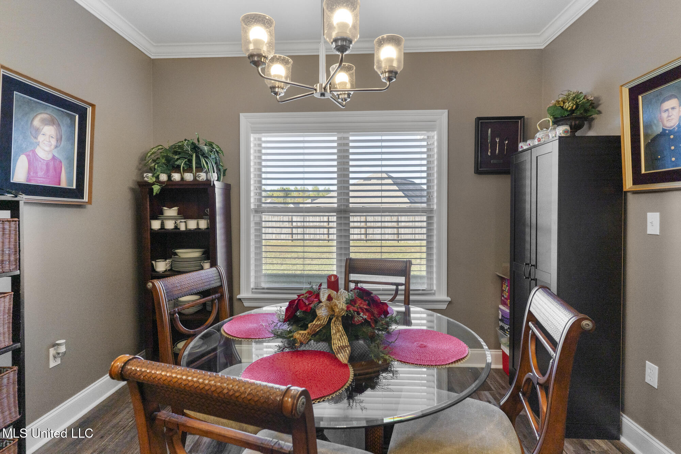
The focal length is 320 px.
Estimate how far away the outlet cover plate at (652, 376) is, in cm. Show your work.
Edges: (646, 360), (656, 388)
Real span ≈ 15.6 cm
Span in pixels = √((656 − 646)² + (388 − 360)²) = 30 px
Distance = focal length × real span ÷ span in pixels = 320 × 15.6 ÷ 30 = 166.4 cm
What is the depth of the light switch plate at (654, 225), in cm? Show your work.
Edges: (653, 212), (653, 234)
Real span ≈ 11.9 cm
Span in pixels = 234 − 212 = 22 px
Distance = focal length × real span ÷ span in pixels = 320 × 11.9 ÷ 22 = 173.1 cm
